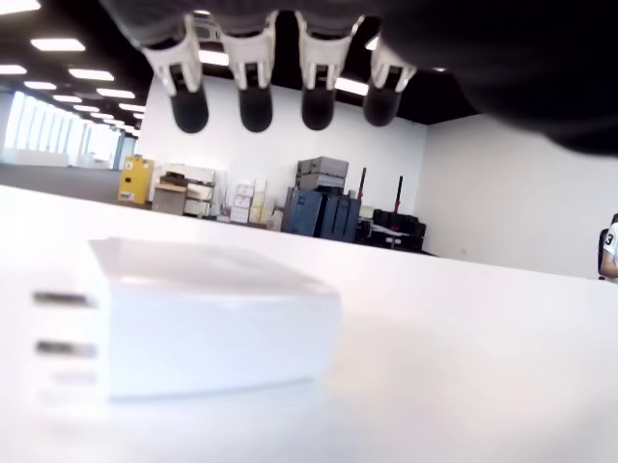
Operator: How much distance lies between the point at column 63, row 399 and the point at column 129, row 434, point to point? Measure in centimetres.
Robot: It comes to 2.1 centimetres.
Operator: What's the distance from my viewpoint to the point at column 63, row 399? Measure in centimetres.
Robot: It's about 7.6 centimetres away.
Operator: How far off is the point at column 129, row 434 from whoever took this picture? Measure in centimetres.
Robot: 7.2 centimetres or so.
